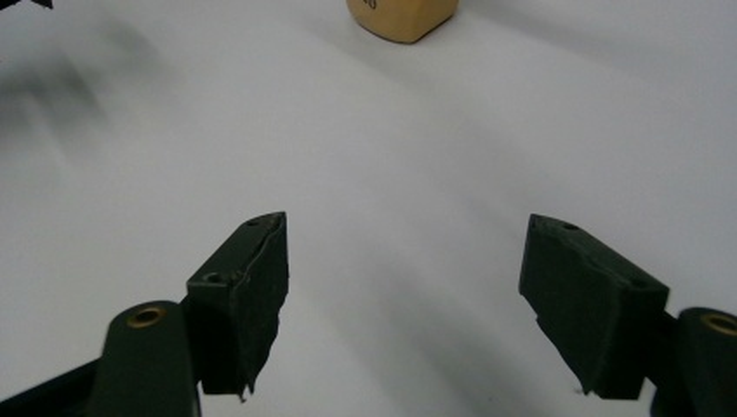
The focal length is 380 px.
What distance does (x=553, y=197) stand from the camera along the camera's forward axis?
0.18 metres

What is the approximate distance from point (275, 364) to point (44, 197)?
0.21 m

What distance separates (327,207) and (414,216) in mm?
48

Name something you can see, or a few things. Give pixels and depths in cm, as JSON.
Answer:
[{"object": "mortar", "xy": [400, 19], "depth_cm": 25.0}]

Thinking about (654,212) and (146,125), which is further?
(146,125)

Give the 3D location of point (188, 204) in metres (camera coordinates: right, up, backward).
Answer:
(-0.108, 0.002, -0.227)

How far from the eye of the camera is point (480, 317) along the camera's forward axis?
161mm

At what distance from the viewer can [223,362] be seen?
70 millimetres

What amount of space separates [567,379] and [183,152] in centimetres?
25.0

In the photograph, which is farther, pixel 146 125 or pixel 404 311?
pixel 146 125

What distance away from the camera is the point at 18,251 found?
235mm

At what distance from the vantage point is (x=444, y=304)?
16.6 cm

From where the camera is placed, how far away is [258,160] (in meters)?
0.23

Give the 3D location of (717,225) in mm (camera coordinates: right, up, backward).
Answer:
(151, -7, -162)

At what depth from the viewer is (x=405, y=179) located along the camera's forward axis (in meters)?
0.20

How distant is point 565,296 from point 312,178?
0.16 m

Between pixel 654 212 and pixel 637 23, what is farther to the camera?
pixel 637 23

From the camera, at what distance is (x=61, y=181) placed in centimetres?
26.1
